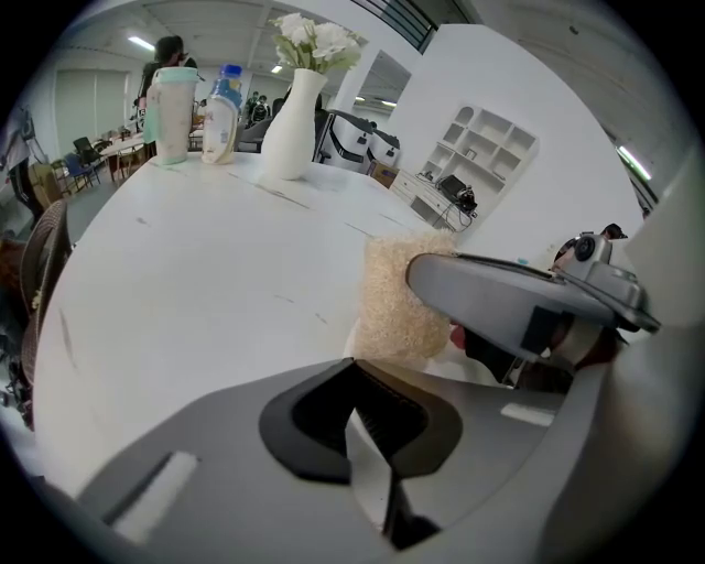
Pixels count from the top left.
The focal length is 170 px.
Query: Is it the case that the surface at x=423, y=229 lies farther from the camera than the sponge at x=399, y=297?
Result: Yes.
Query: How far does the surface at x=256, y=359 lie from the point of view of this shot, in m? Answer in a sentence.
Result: In camera coordinates, the surface at x=256, y=359 has a depth of 0.092 meters.
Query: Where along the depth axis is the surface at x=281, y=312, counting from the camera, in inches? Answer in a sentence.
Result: Along the camera's viewing axis, the surface at x=281, y=312 is 4.8 inches out.
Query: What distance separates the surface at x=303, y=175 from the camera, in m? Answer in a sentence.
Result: The distance from the camera to the surface at x=303, y=175 is 0.338 meters.
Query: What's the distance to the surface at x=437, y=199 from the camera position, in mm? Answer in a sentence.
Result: The z-distance from the camera to the surface at x=437, y=199 is 1502 millimeters.
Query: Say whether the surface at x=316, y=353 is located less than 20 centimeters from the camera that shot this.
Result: Yes.
